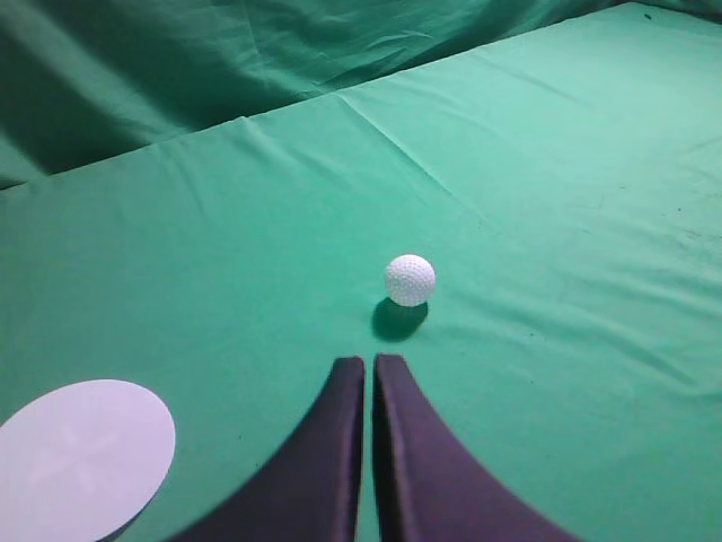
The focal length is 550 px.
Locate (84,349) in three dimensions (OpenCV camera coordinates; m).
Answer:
(-0.176, 0.059, 0.351)

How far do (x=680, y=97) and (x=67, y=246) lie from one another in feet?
1.849

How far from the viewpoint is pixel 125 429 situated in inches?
11.94

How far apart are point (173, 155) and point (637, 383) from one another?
40.2 centimetres

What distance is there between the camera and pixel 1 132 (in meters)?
0.441

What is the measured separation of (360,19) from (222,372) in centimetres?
37.0

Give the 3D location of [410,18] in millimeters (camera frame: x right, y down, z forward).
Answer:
(47, -241, 566)

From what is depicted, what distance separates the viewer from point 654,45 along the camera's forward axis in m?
0.627

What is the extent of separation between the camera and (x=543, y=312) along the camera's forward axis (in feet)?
1.158

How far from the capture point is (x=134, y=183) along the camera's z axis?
0.467 meters

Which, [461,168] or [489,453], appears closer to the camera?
[489,453]

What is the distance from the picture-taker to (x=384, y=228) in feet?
1.386

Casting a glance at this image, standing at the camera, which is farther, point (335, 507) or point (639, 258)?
point (639, 258)

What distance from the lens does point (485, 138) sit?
505 millimetres

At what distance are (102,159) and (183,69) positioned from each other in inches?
4.30

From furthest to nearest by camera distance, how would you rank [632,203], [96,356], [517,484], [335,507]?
[632,203], [96,356], [517,484], [335,507]

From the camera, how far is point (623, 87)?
561 mm

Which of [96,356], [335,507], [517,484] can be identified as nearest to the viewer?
[335,507]

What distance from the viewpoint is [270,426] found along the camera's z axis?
0.308 m

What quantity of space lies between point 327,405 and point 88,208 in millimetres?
420

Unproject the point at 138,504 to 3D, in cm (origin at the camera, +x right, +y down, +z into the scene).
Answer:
(-11.1, 12.2, 27.4)

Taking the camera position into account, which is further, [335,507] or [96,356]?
[96,356]

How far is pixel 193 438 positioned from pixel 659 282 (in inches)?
11.94
